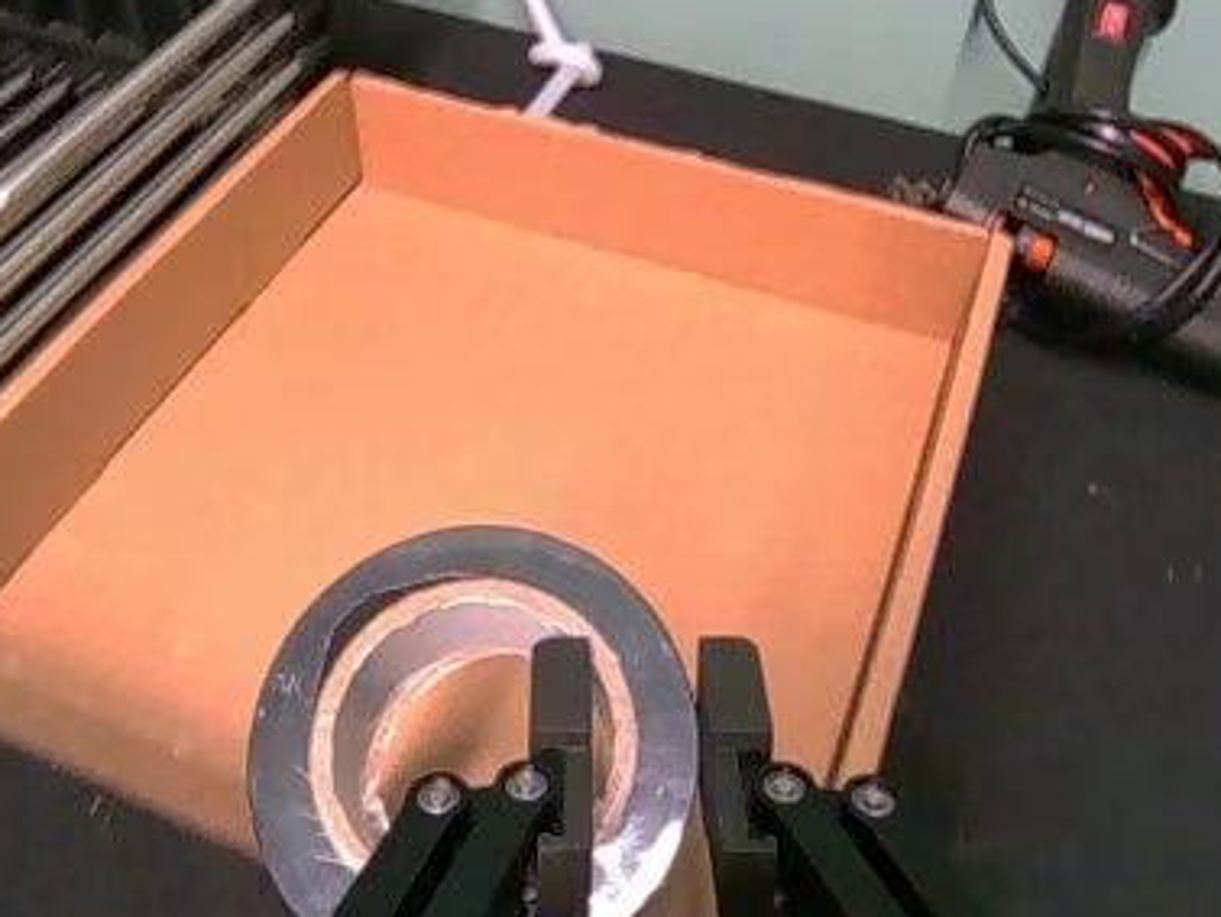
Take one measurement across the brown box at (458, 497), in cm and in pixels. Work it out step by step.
True size ~ 20.2 cm
Opposite edges: (10, 384), (918, 613)
Size in pixels = sqrt((918 - 10)**2 + (613 - 384)**2) = 936 px
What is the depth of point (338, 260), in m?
0.379
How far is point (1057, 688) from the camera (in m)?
0.275
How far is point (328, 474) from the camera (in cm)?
31.8
